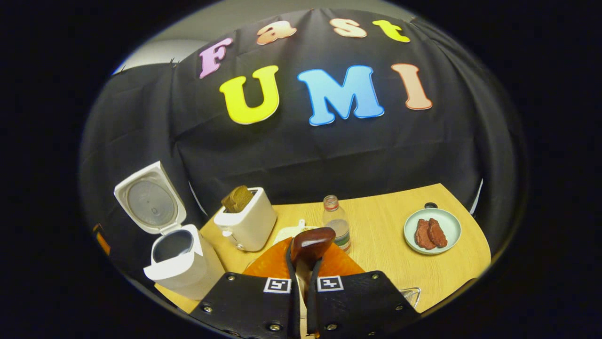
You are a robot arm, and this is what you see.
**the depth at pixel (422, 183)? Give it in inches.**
approximately 22.5 inches

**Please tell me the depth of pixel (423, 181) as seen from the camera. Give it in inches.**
approximately 22.3 inches

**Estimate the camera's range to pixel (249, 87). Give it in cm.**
approximately 55.7 centimeters

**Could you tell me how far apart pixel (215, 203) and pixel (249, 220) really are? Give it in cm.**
approximately 59.6 centimeters

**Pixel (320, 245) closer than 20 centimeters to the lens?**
yep

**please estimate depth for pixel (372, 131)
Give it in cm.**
approximately 54.8 centimeters

